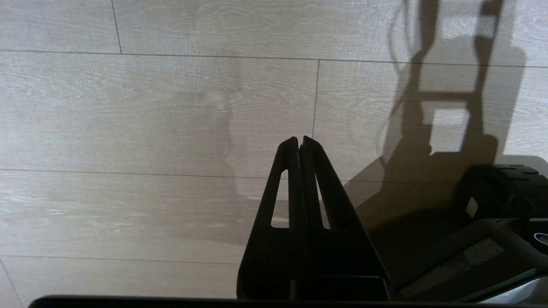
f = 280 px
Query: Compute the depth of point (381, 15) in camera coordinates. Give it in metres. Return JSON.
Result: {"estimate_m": 0.377}
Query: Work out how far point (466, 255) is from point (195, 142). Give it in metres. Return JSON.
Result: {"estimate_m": 0.394}
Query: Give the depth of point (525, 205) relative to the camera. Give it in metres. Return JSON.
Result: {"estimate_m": 0.329}
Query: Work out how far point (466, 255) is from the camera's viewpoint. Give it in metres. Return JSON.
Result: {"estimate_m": 0.292}
